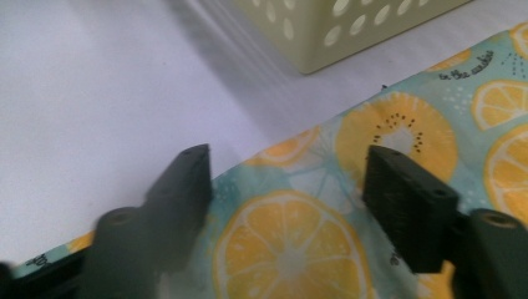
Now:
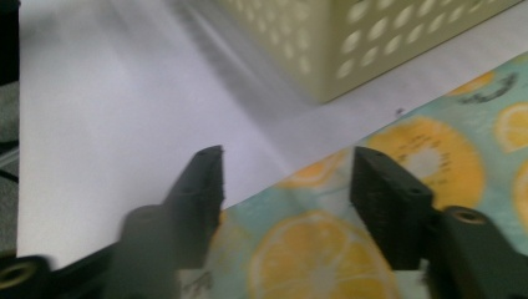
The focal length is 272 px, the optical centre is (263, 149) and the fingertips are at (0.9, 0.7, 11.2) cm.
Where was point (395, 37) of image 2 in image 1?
[385, 7]
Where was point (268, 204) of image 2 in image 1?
[236, 184]
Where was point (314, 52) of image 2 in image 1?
[301, 15]
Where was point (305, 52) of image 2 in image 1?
[291, 16]
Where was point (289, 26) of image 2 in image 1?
out of view
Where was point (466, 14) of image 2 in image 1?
out of view
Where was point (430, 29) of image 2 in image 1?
[418, 3]
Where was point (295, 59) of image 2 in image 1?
[278, 24]
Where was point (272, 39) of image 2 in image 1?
[253, 1]
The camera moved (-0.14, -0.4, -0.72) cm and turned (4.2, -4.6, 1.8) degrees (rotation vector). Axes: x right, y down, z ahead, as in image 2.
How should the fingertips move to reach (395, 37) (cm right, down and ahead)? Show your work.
In image 1: (385, 7)
Lens distortion: small, but there's too little parallax to triangulate reliably
Depth ≈ 13.2 cm
Right of the camera = (x − centre x) × depth ÷ focal length = (395 − 263) × 13.2 ÷ 272 = 6.4 cm
Down from the camera = (y − centre y) × depth ÷ focal length = (37 − 149) × 13.2 ÷ 272 = -5.4 cm
From the fingertips = (right, down, depth) − fingertips = (6.4, -5.4, 13.2) − (0.9, 0.7, 11.2) = (5.5, -6.1, 2.0) cm
Between the fingers? no
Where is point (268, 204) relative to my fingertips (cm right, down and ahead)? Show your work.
In image 1: (236, 184)
Lens distortion: small
With the camera's turn undone = (236, 184) rotated by (-4.2, 4.6, -1.8) degrees = (259, 205)
Disparity in x = 259 − 268 = -9 px, too small to triangulate
Depth ≈ 12.1 cm
Right of the camera = (x − centre x) × depth ÷ focal length = (268 − 263) × 12.1 ÷ 272 = 0.2 cm
Down from the camera = (y − centre y) × depth ÷ focal length = (204 − 149) × 12.1 ÷ 272 = 2.4 cm
From the fingertips = (right, down, depth) − fingertips = (0.2, 2.4, 12.1) − (0.9, 0.7, 11.2) = (-0.7, 1.7, 0.9) cm
Between the fingers? no
